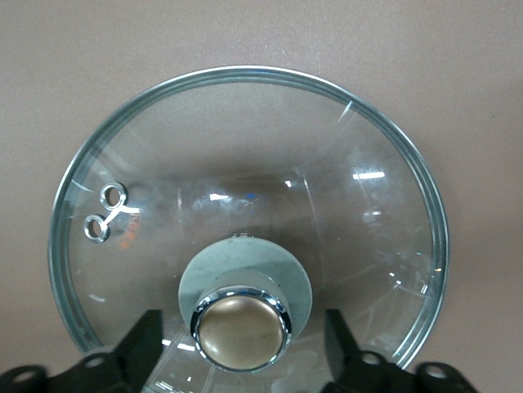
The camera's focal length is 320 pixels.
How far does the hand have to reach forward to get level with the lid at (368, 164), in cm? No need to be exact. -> 3
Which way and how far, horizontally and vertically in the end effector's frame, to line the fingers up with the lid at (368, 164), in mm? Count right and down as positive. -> 71, -81
